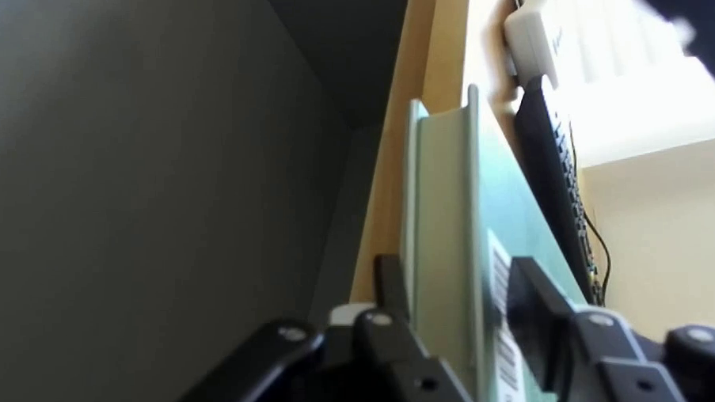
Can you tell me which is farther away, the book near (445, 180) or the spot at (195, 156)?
The spot at (195, 156)
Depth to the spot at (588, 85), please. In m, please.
0.886m
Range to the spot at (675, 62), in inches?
32.8in
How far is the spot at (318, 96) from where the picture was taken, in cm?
65.7cm
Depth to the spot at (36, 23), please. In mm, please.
350mm
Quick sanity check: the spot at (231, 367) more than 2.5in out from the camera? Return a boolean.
True
